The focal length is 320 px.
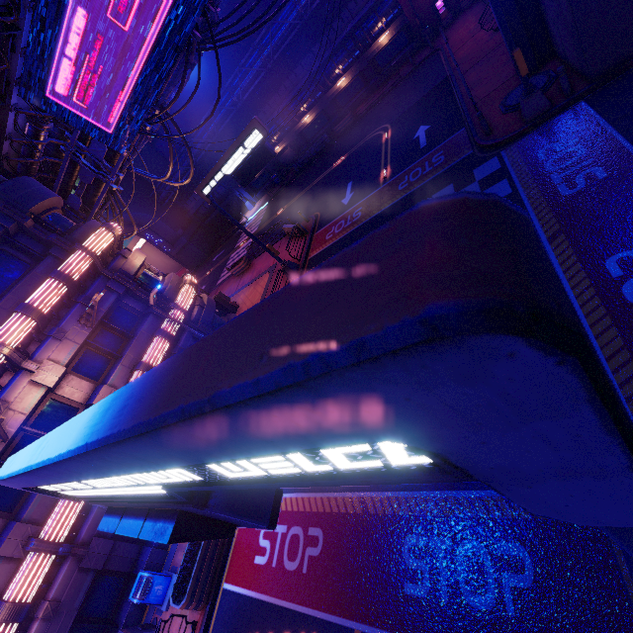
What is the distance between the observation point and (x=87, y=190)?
19.5 meters

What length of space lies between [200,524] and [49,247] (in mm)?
16743

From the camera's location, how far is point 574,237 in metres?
8.43

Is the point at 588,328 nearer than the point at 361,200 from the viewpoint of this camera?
Yes

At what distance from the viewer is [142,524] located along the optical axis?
2699 mm

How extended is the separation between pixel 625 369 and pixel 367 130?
26.8 metres

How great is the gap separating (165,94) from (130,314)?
34.9 feet

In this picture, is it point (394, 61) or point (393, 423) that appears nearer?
point (393, 423)

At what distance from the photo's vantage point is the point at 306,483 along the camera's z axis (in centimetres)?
114

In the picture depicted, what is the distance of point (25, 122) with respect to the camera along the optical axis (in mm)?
16516

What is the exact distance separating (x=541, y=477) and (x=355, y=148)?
29.5 meters

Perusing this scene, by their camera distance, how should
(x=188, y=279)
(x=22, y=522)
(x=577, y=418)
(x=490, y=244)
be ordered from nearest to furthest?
(x=490, y=244), (x=577, y=418), (x=22, y=522), (x=188, y=279)

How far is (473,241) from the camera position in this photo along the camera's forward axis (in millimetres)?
401

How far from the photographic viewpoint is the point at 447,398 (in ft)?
1.48

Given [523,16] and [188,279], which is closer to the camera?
[523,16]

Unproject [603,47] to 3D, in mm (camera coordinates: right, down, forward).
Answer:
(9255, -8650, 10195)

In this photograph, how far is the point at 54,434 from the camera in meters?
1.97

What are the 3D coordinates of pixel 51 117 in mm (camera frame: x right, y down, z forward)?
(-13251, -9982, 15852)

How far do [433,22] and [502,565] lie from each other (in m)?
37.4

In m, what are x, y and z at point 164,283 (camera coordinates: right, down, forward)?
(-8.72, -1.90, 18.19)

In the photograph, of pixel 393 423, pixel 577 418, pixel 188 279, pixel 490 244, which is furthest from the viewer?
pixel 188 279

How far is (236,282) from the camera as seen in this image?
2838 centimetres

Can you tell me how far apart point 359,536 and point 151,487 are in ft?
25.5
